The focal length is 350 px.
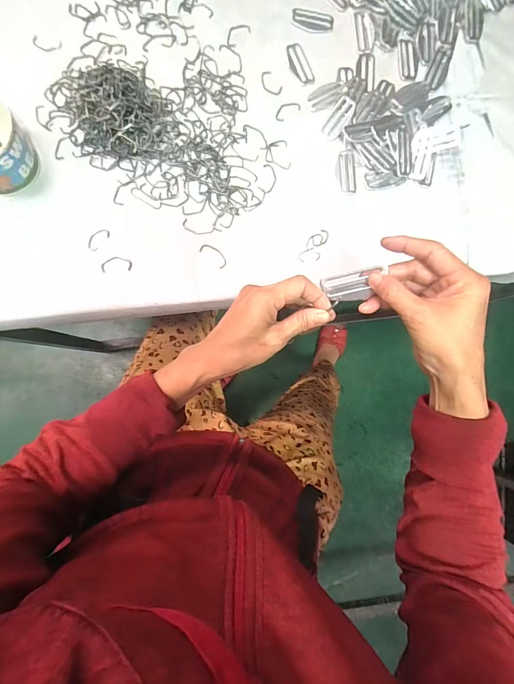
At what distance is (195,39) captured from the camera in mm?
458

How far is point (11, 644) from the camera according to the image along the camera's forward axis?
0.360 ft

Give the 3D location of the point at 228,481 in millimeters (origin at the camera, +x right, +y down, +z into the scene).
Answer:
(-31, 149, 371)

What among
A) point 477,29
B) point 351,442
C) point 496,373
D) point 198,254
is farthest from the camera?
point 496,373

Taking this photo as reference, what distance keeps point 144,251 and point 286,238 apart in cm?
18.2

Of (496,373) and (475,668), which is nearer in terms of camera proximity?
(475,668)

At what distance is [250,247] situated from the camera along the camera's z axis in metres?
0.449

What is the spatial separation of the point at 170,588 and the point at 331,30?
0.656m

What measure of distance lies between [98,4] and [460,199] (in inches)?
21.34

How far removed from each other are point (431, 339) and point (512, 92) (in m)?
0.484

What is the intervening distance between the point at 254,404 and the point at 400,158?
0.922 meters

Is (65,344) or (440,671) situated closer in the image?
(440,671)

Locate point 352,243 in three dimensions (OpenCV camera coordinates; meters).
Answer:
(0.128, -0.131, 0.461)

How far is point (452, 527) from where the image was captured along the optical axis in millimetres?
301

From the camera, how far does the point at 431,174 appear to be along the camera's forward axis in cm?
47.6

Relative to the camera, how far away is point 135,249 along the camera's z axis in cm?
43.2

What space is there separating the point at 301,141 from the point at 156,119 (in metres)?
0.189

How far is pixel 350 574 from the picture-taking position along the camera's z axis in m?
1.182

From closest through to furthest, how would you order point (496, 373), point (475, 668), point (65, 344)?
point (475, 668) → point (65, 344) → point (496, 373)

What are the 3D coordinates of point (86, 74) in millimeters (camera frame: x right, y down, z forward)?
(-210, -331, 428)

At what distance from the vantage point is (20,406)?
1.115 meters

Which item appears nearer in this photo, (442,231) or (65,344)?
(442,231)

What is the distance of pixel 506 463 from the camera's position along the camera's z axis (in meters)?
1.259
